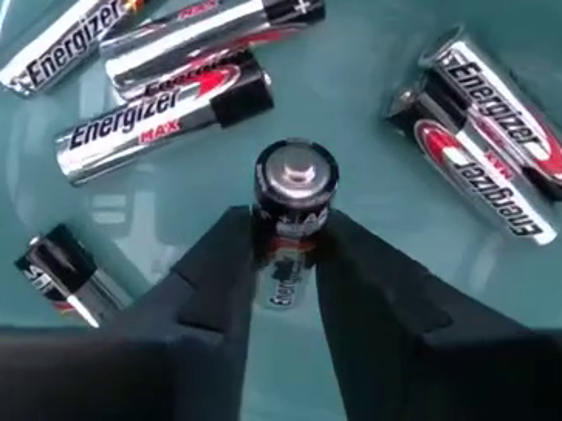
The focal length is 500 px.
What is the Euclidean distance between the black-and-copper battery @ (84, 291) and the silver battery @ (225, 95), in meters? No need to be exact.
0.06 meters
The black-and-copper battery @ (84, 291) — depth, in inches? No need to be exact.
5 inches
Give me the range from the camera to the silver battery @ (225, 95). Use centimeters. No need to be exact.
11 centimeters
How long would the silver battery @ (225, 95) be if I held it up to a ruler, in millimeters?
53 millimeters
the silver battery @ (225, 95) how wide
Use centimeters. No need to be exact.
1 centimeter
